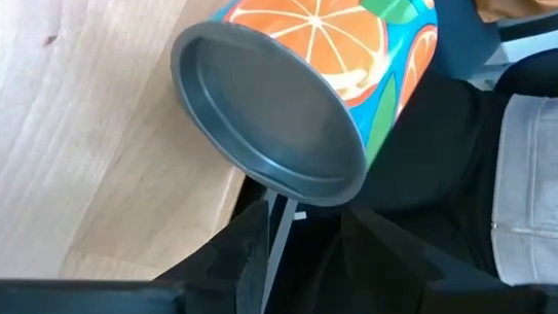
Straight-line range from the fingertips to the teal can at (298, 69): 0.055 metres.
